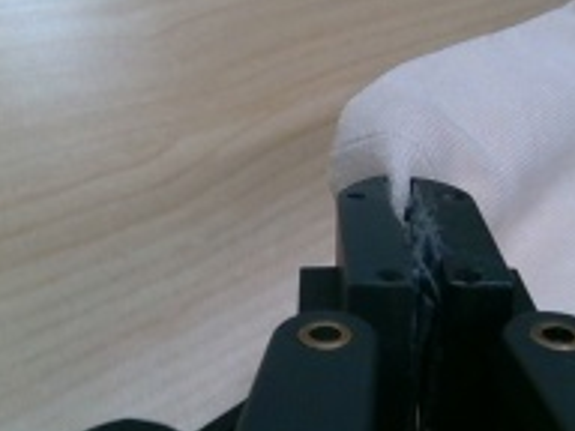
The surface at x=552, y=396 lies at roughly 2.4 inches from the camera.
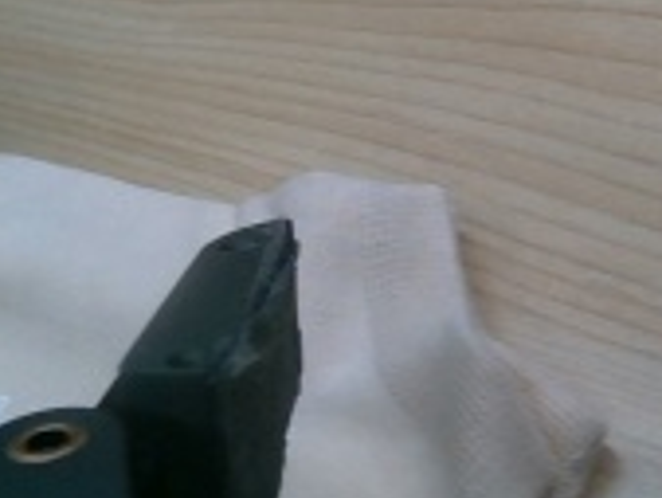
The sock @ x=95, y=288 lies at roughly 7.2 inches from the camera.
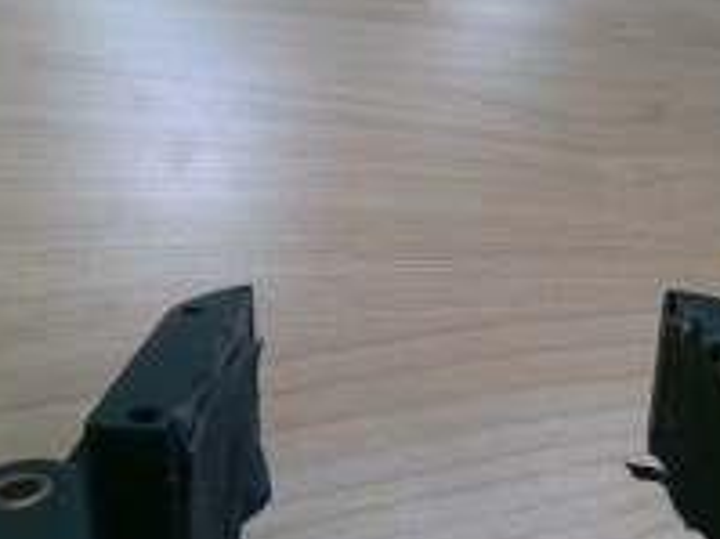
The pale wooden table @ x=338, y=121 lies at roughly 8.6 inches from the camera.
